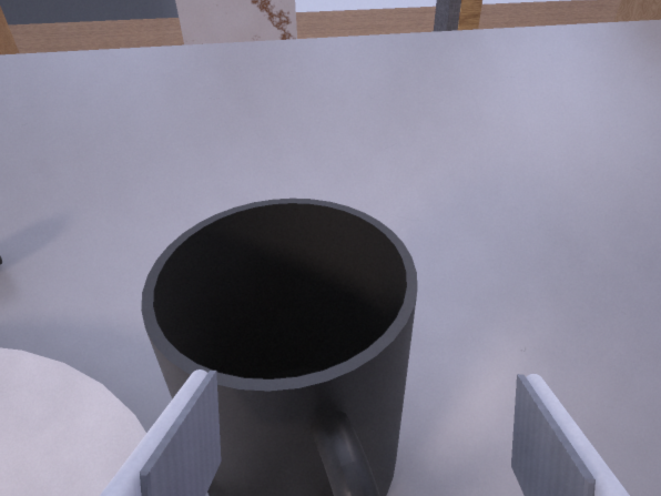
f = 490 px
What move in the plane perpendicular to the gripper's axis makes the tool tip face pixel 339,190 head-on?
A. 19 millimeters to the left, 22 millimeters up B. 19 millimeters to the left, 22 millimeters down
A.
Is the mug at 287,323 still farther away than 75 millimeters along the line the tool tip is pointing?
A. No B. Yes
B.
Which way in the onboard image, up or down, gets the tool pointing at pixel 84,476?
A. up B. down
B.
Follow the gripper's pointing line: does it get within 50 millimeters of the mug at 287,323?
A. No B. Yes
B.
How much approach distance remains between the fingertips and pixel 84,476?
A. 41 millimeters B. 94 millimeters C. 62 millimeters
C.
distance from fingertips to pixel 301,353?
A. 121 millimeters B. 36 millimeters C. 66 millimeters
A.
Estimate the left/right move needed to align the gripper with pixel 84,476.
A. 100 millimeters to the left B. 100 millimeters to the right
A.
